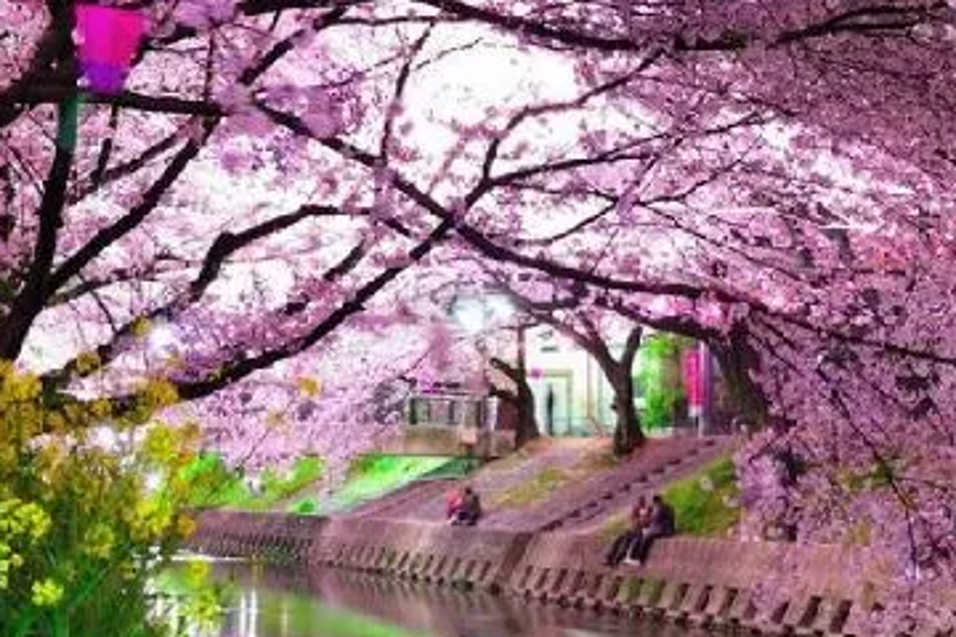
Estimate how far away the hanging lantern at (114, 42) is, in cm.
981.2
